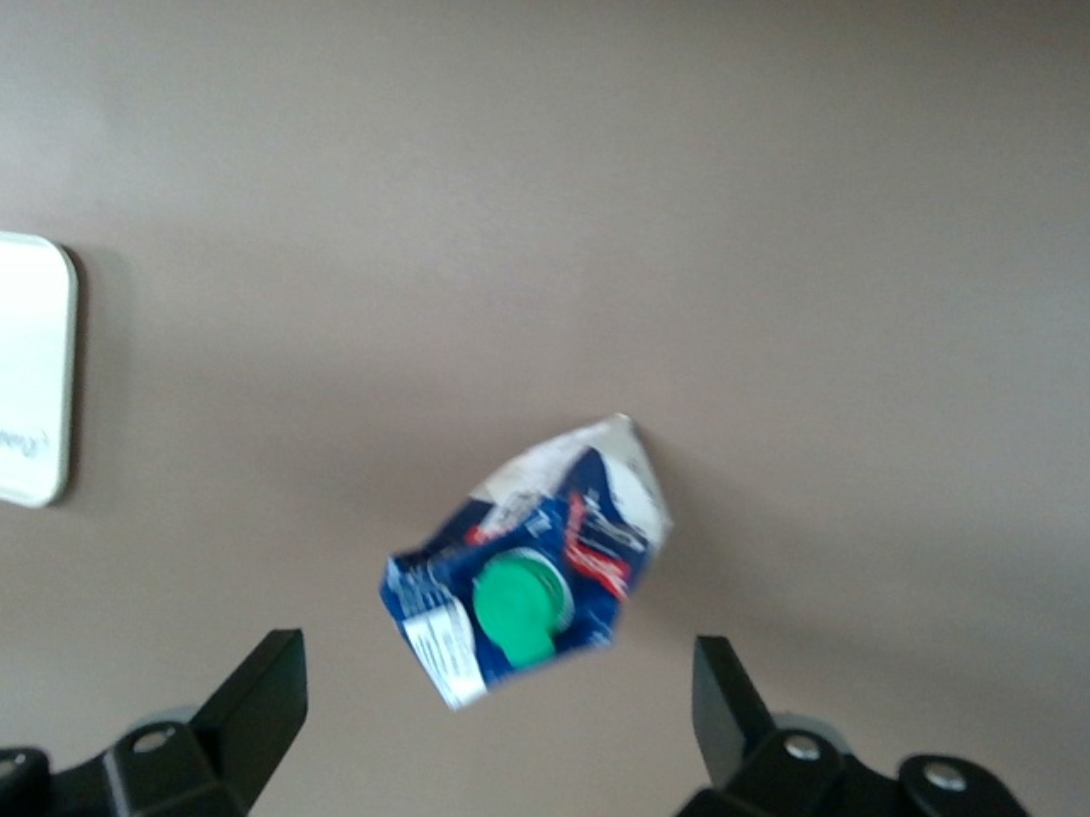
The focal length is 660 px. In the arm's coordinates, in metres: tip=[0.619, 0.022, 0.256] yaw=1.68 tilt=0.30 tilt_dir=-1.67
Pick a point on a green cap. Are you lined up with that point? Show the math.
Green cap: at (520, 594)
Going straight down, the gripper lands at: (584, 557)
Error right in the picture ~ -0.016 m
Error up in the picture ~ -0.006 m
Picture right, in the arm's axes = (cos(yaw), sin(yaw)) = (cos(1.68), sin(1.68)) = (-0.109, 0.994)
Picture up, in the arm's axes = (-sin(yaw), cos(yaw)) = (-0.994, -0.109)
Move = error right * picture right + error up * picture up = -0.016 * (-0.109, 0.994) + (-0.006) * (-0.994, -0.109) = (0.008, -0.015) m
Target = tip + move = (0.619, 0.022) + (0.008, -0.015) = (0.627, 0.007) m
Length of the move = sqrt(0.008**2 + (-0.015)**2) = 0.017 m
Lined up (within 0.02 m)? 0.017 < 0.02, so yes
